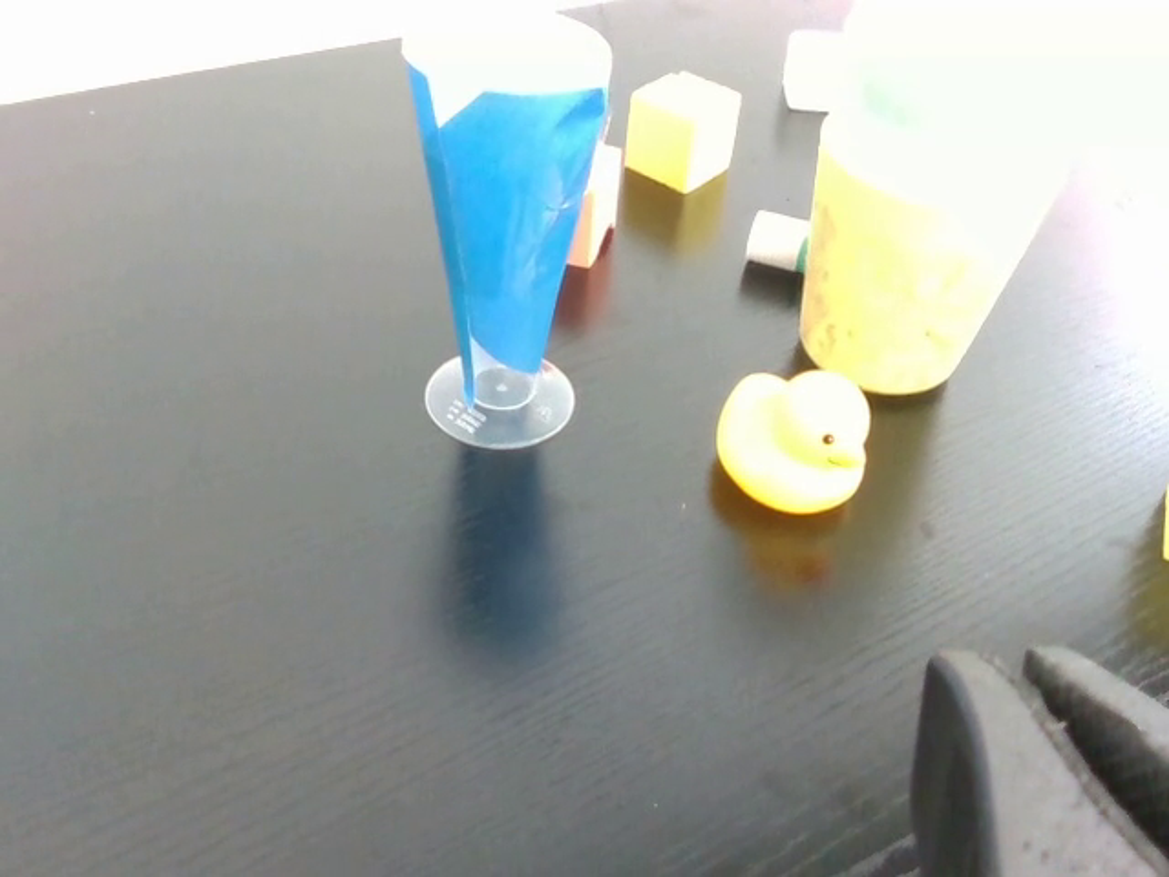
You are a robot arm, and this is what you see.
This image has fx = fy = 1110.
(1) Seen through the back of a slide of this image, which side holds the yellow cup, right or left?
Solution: left
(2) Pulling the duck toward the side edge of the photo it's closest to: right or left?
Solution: right
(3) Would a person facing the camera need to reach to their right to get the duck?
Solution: no
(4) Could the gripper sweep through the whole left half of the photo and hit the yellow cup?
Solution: no
